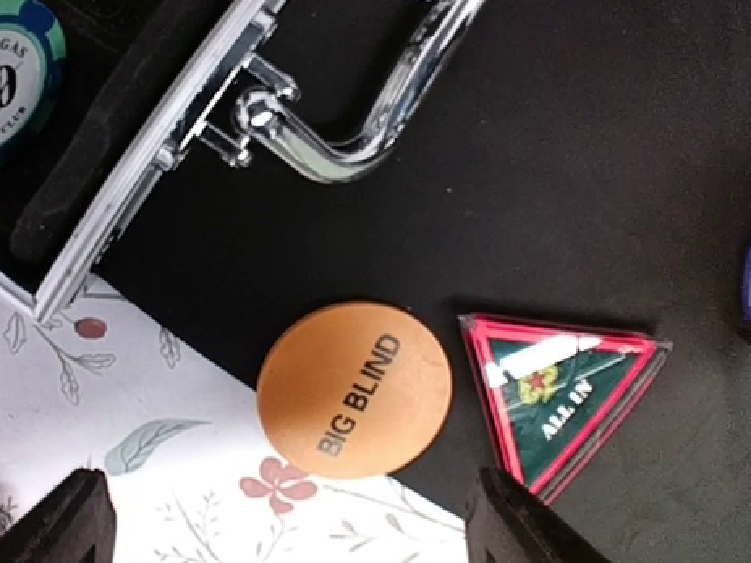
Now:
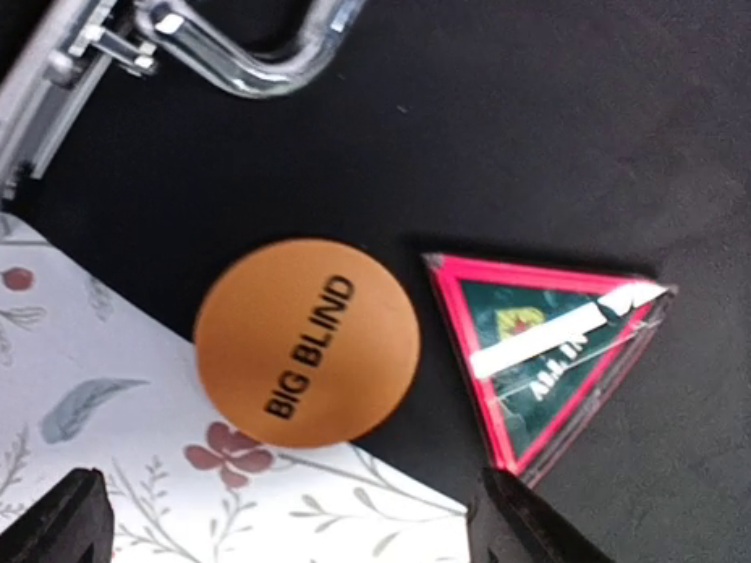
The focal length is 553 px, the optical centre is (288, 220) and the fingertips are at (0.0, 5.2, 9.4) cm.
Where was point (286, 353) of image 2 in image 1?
[338, 399]
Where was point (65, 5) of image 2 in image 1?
[176, 102]
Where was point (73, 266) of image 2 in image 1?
[146, 318]
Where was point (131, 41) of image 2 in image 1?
[230, 134]
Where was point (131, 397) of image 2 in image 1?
[193, 435]
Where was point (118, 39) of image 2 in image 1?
[220, 133]
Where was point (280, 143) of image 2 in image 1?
[342, 218]
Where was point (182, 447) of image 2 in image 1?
[237, 479]
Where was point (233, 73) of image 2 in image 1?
[312, 161]
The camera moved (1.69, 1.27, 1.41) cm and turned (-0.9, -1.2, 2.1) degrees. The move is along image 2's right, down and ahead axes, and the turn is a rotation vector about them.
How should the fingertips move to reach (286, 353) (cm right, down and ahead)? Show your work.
Same point in image 1: (338, 399)
Lens distortion: small
With the camera's turn undone = (338, 399) rotated by (0.9, 1.2, -2.1) degrees = (356, 388)
Parallax in x = 356 − 286 = 70 px
Pixels from centre = 356 − 288 = 68 px
Depth = (focal length × move right − pixels from centre × move ahead) / parallax = (553 × 1.69 − 68 × 1.41) / 70 = (934.57 − 95.88) / 70 = 838.69 / 70 = 12.0 cm
Right of the camera = (x − centre x) × depth / focal length = (286 − 288) × 12.0 / 553 = 0.0 cm
Down from the camera = (y − centre y) × depth / focal length = (353 − 220) × 12.0 / 553 = 2.9 cm
Offset = (right, down, depth) − fingertips = (0.0, 2.9, 12.0) − (0.0, 5.2, 9.4) = (0.0, -2.3, 2.6) cm
Is that point where the fingertips would close? no
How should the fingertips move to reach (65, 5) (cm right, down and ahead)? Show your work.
Same point in image 1: (176, 102)
Lens distortion: too large to triangulate
Depth by eye ≈ 7.8 cm
Right of the camera ≈ -3.5 cm
Down from the camera ≈ -3.4 cm
Offset = (right, down, depth) − fingertips = (-3.5, -3.4, 7.8) − (0.0, 5.2, 9.4) = (-3.5, -8.6, -1.6) cm
Is that point where the fingertips would close? no
